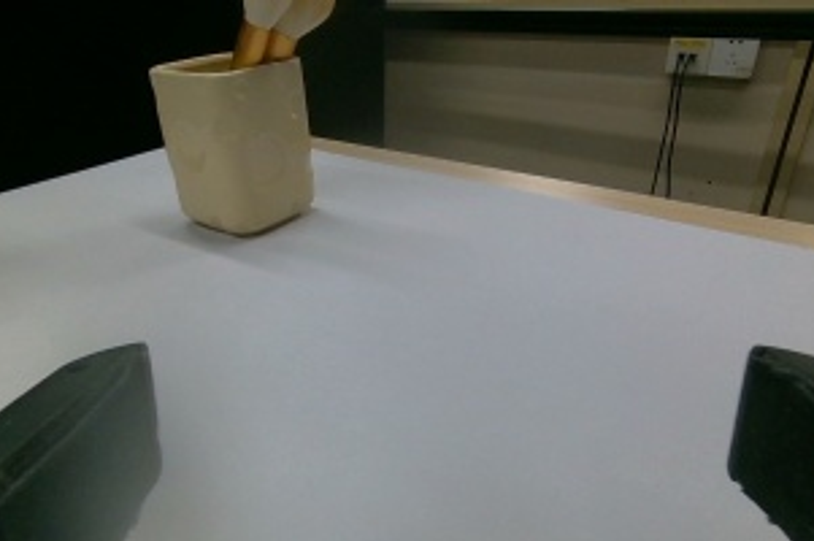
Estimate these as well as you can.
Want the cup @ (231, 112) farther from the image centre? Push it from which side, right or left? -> right
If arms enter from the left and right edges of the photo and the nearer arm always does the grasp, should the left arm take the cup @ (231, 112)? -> yes
